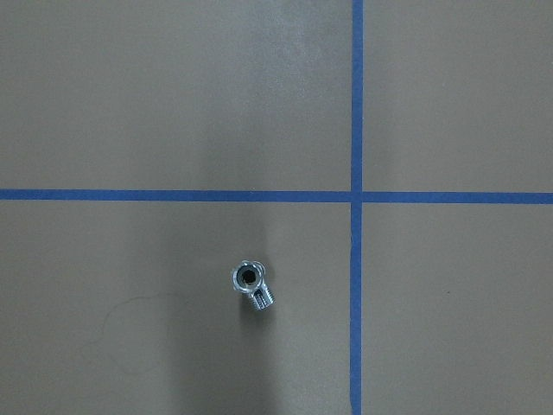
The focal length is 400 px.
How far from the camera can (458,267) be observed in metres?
0.352

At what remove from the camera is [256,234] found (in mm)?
360

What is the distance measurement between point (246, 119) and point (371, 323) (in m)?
0.215

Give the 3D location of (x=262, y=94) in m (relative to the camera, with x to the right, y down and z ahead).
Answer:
(-0.013, -0.102, 0.367)

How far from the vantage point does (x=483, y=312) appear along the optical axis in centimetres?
34.9

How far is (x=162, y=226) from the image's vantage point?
364 millimetres

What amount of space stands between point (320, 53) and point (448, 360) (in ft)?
0.976

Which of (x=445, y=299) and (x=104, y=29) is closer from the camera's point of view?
(x=445, y=299)

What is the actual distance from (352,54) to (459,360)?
288mm

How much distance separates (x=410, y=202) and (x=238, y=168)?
0.158 meters

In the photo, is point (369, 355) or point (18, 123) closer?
point (369, 355)

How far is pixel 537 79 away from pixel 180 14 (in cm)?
33.3

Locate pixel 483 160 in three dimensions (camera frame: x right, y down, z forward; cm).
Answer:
(18.5, -4.1, 35.5)

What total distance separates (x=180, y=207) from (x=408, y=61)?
9.72 inches

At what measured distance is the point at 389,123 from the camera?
14.19 inches

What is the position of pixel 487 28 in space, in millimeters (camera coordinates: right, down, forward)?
(192, -161, 361)

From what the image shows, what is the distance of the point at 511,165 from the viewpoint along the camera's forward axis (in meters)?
0.354

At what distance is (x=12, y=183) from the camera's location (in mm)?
371

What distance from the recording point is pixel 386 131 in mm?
360

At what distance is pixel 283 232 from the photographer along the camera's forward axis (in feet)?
1.179
